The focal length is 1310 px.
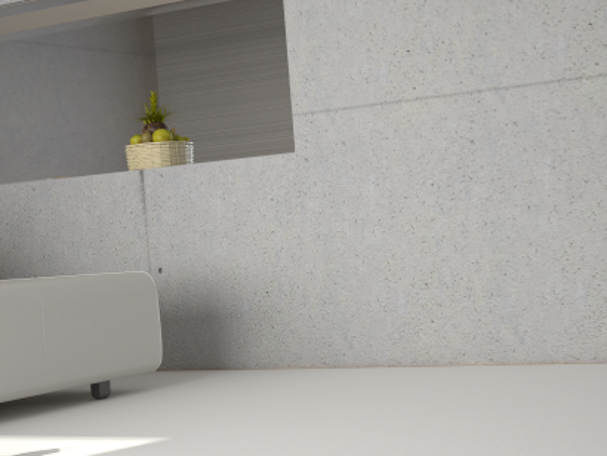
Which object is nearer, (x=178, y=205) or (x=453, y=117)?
(x=453, y=117)

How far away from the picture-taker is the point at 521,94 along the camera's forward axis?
5484 millimetres

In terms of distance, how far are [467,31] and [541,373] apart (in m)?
1.53

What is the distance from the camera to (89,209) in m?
6.93

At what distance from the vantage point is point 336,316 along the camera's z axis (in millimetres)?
6078

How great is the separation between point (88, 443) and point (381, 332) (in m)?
1.84

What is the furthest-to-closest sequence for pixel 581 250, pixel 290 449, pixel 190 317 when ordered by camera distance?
pixel 190 317 → pixel 581 250 → pixel 290 449

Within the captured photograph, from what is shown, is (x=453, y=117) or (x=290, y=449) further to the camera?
(x=453, y=117)

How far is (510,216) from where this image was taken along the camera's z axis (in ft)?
18.2

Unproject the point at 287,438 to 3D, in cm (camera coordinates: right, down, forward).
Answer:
(-5, 66, 412)

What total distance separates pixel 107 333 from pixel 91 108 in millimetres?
5979

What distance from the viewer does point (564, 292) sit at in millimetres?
5407

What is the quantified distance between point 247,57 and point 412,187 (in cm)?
585

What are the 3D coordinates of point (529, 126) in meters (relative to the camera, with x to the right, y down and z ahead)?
(0.95, -0.43, 5.47)

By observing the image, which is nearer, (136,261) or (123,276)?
(123,276)

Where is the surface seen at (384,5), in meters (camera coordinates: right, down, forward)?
(0.36, -1.00, 5.86)

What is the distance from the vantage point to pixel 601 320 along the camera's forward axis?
5319 mm

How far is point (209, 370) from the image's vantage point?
6470mm

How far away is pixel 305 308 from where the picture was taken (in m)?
6.18

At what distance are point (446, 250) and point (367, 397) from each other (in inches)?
40.7

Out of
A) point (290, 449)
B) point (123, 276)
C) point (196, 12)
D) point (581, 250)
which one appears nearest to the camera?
point (290, 449)

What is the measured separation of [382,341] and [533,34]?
60.8 inches

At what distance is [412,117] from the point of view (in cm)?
580
